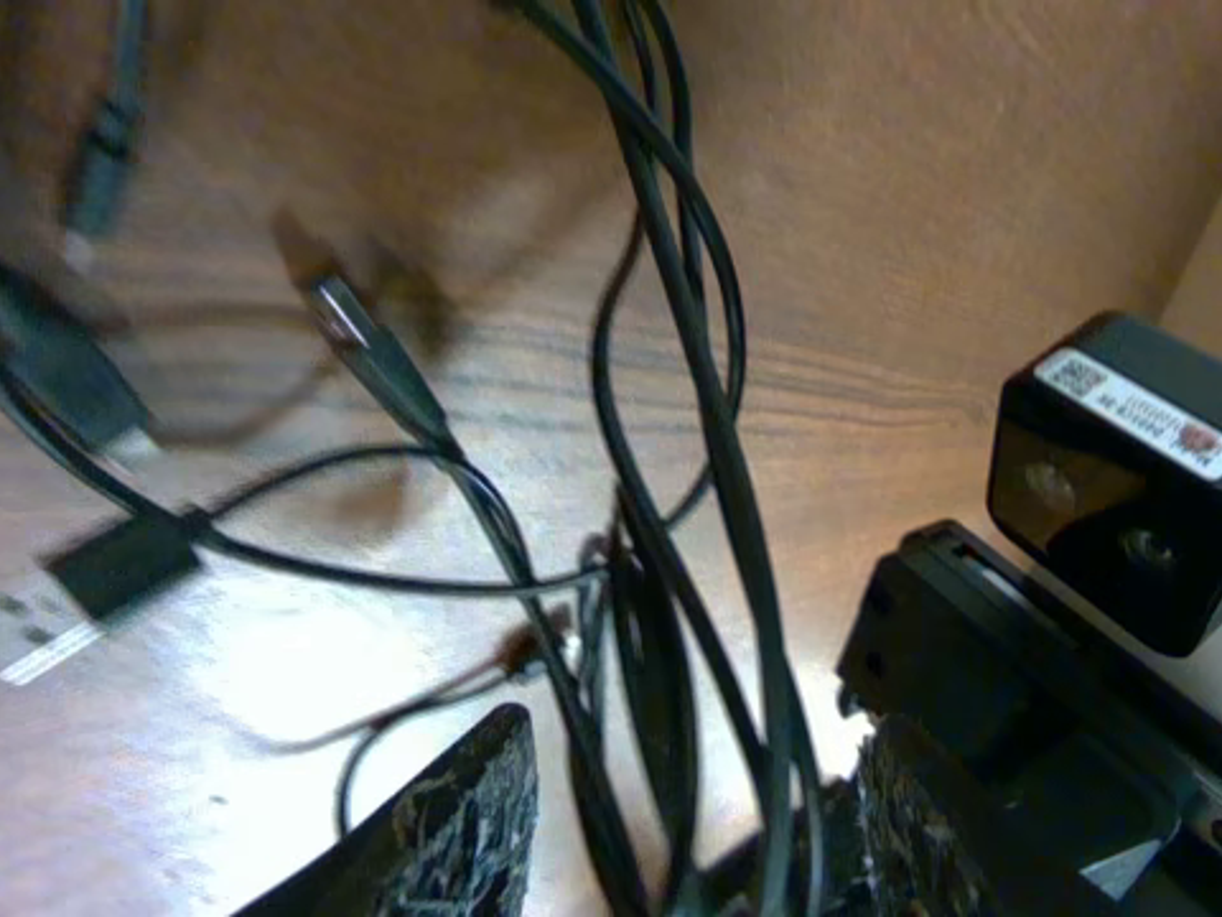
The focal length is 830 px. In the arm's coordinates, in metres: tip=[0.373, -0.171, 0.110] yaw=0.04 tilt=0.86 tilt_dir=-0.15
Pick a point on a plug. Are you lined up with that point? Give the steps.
Plug: at (47, 615)
Where the gripper would land if lowered straight down: (244, 390)
Error right in the picture ≈ -0.045 m
Error up in the picture ≈ -0.030 m
Picture right, in the arm's axes = (cos(yaw), sin(yaw)) = (cos(0.04), sin(0.04)) = (0.999, 0.040)
Picture up, in the arm's axes = (-sin(yaw), cos(yaw)) = (-0.040, 0.999)
Move = error right × picture right + error up × picture up = -0.045 × (0.999, 0.040) + (-0.030) × (-0.040, 0.999) = (-0.044, -0.032) m
New position = tip + move = (0.373, -0.171) + (-0.044, -0.032) = (0.329, -0.203) m
Length of the move = √((-0.044)² + (-0.032)²) = 0.054 m
Lined up (within 0.02 m)? 0.054 ≥ 0.02, so no
